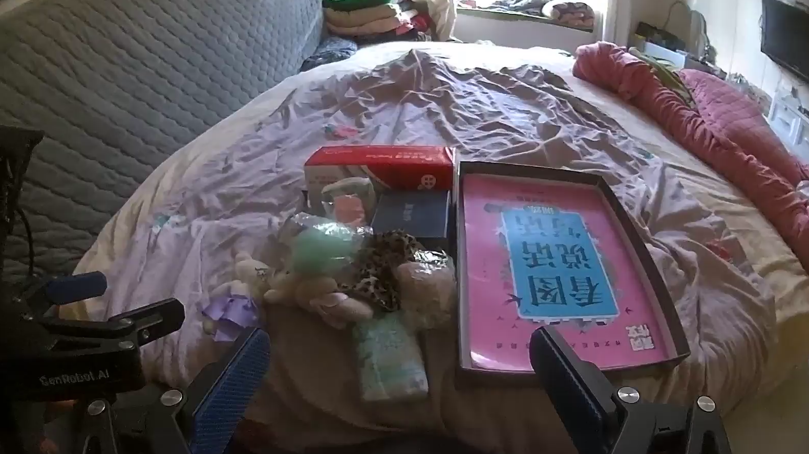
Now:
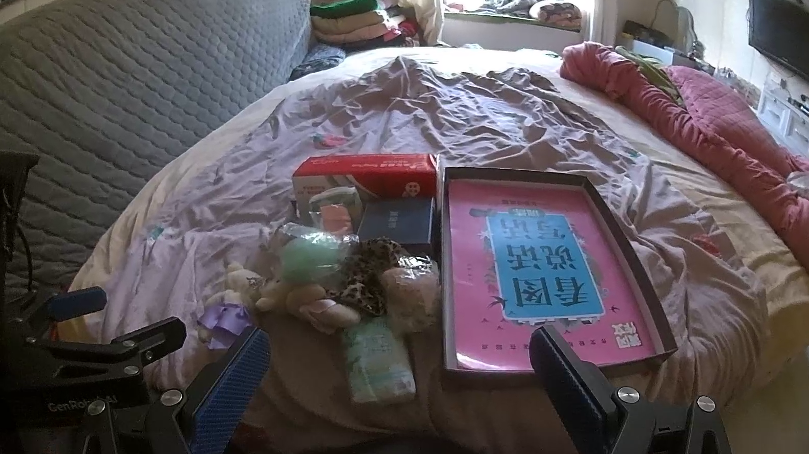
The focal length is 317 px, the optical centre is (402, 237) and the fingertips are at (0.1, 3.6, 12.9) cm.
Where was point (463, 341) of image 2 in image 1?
[477, 339]
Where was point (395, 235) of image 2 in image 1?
[410, 228]
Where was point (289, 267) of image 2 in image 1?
[299, 258]
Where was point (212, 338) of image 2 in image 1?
[217, 330]
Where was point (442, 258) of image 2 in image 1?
[457, 254]
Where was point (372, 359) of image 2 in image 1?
[384, 356]
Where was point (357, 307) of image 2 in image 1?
[370, 301]
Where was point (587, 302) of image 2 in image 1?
[602, 303]
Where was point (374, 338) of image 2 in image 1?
[386, 334]
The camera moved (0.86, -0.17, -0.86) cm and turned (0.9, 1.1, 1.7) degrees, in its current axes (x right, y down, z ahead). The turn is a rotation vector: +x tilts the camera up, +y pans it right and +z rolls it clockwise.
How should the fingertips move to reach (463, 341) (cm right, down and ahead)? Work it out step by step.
In image 1: (477, 339)
Lens distortion: too large to triangulate
Estimated depth: about 26.5 cm
Right of the camera: about 5.3 cm
Down from the camera: about 9.1 cm
From the fingertips = (right, down, depth) - fingertips = (5.3, 9.1, 26.5) - (0.1, 3.6, 12.9) = (5.2, 5.5, 13.6) cm
Between the fingers? no
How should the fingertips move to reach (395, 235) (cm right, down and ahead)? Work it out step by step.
In image 1: (410, 228)
Lens distortion: small
Without the rotation = (410, 228) rotated by (-0.9, -1.1, -1.7) degrees = (404, 233)
Shift in x = 404 - 395 = 9 px, too small to triangulate
Estimated depth: about 30.4 cm
Right of the camera = (x - centre x) * depth / focal length = (395 - 402) * 30.4 / 317 = -0.7 cm
Down from the camera = (y - centre y) * depth / focal length = (235 - 237) * 30.4 / 317 = -0.2 cm
From the fingertips = (right, down, depth) - fingertips = (-0.7, -0.2, 30.4) - (0.1, 3.6, 12.9) = (-0.8, -3.8, 17.5) cm
Between the fingers? no
